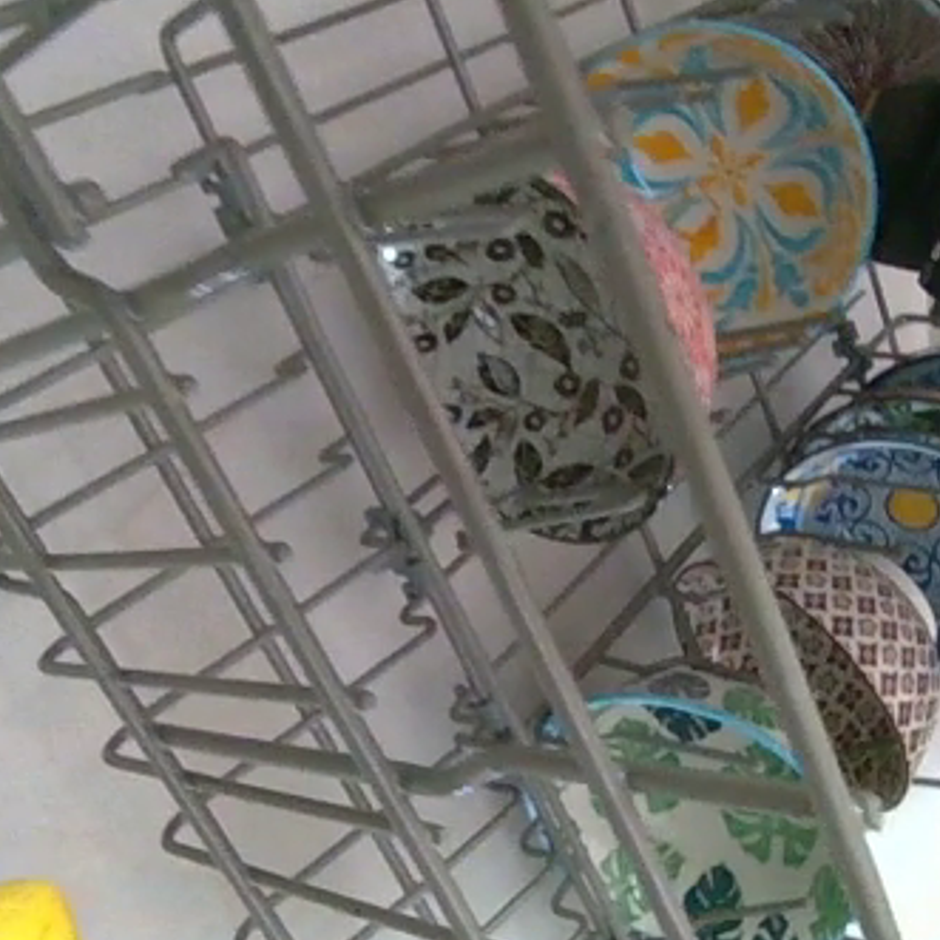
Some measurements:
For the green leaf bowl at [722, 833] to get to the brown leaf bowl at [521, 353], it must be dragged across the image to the left.
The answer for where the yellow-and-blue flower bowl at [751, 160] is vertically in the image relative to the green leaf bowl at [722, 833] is up.
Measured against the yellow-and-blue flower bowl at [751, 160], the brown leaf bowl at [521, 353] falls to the left in the image.
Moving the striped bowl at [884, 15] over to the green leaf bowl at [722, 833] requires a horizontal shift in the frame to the left.
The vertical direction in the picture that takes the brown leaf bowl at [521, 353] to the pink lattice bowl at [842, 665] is down.
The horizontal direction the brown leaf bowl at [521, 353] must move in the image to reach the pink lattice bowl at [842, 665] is right.
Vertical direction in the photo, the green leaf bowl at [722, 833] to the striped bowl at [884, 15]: up.
